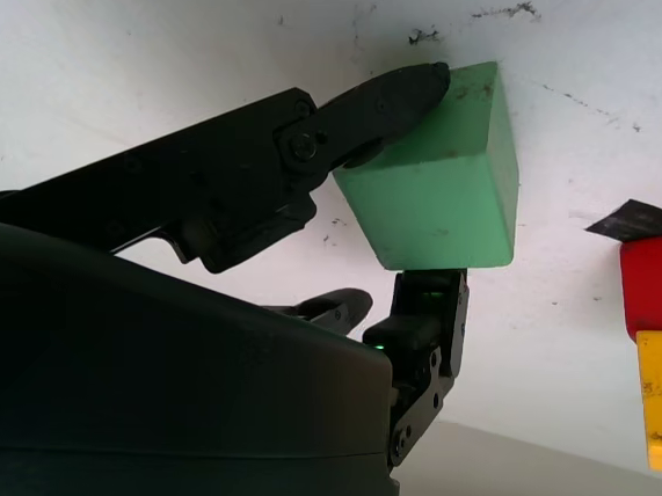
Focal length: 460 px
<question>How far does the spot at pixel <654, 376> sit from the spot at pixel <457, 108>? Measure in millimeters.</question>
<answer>Looks like 136 mm.</answer>
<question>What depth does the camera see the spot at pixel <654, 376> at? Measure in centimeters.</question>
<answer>That's 17.0 cm.</answer>
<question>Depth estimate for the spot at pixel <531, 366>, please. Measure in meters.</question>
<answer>It's 0.406 m away.</answer>
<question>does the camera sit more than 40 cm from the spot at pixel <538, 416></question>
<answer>Yes</answer>
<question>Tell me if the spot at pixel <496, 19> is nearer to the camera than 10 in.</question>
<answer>Yes</answer>
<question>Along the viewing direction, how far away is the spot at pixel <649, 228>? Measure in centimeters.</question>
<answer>19.7 cm from the camera.</answer>
